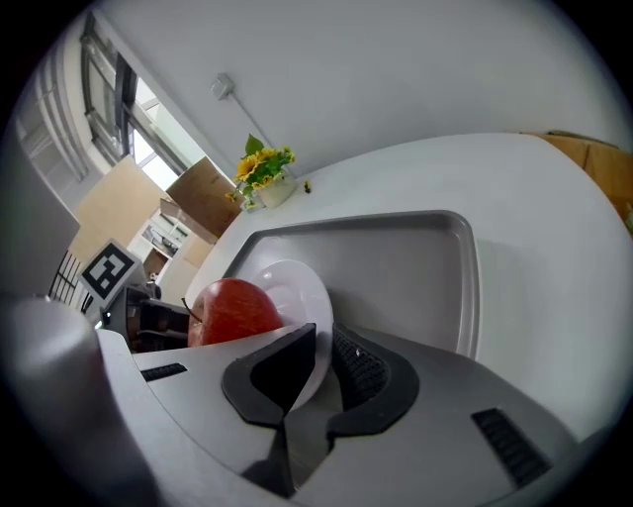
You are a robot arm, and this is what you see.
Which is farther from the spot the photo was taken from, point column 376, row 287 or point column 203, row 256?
point column 203, row 256
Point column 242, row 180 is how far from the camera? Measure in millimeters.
364 millimeters
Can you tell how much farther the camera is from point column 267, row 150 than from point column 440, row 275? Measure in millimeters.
257 millimeters
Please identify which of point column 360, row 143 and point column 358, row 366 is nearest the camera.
point column 358, row 366
